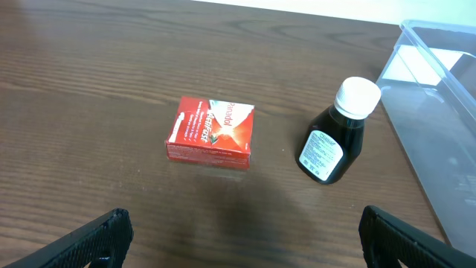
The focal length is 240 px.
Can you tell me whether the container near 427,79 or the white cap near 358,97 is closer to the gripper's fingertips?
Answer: the white cap
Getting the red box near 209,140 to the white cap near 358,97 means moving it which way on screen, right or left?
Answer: right
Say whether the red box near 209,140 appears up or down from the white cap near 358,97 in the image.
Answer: down
